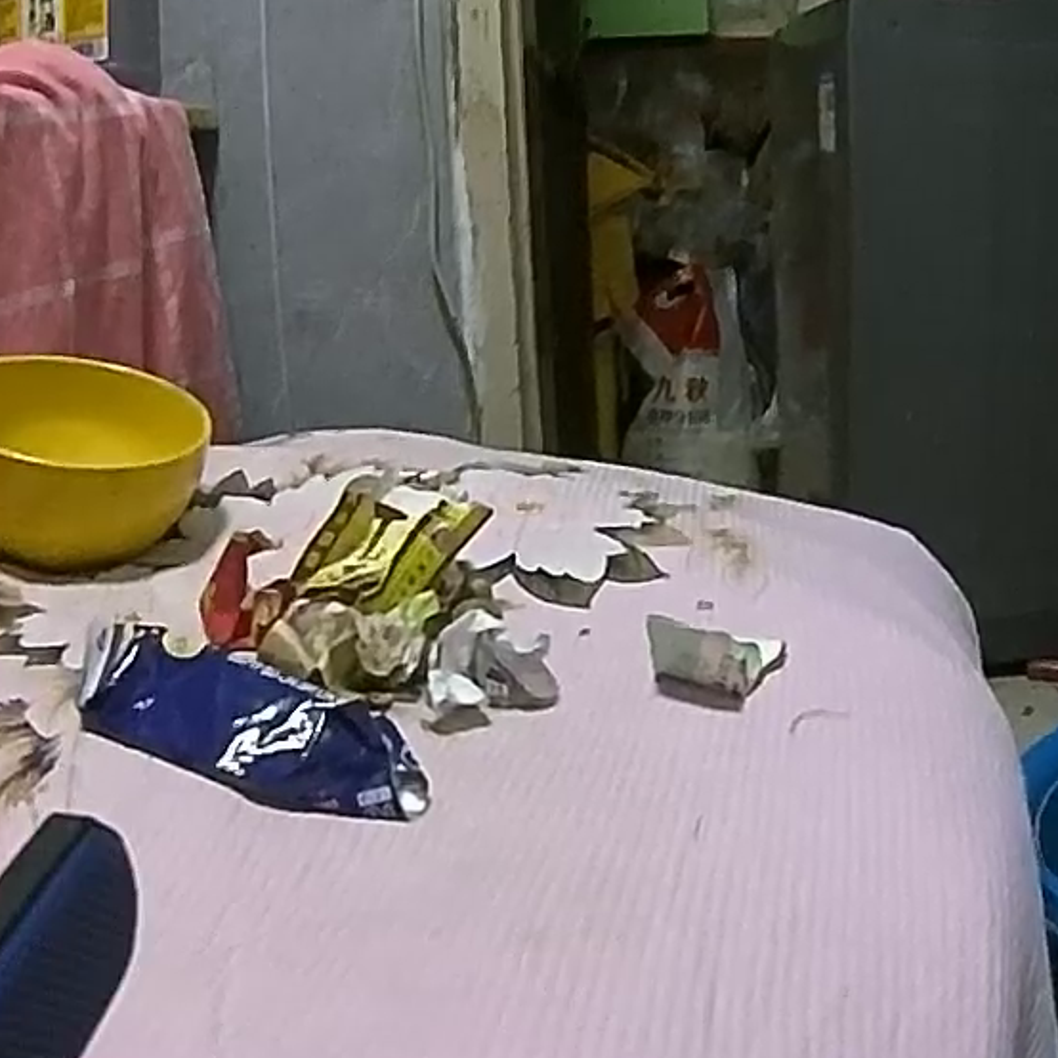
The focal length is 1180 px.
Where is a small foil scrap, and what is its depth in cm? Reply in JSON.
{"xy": [692, 657], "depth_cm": 41.5}
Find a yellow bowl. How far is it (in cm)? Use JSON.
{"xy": [86, 495], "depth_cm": 47.1}
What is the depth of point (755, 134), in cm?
181.4
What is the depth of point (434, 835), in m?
0.324
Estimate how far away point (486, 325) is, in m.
0.970
